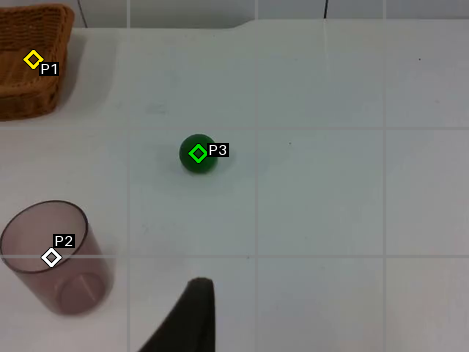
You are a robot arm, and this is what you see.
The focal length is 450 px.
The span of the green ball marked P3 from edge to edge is 4.5 centimetres.
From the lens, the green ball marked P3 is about 50.6 centimetres away.
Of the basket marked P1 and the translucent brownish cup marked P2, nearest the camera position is the translucent brownish cup.
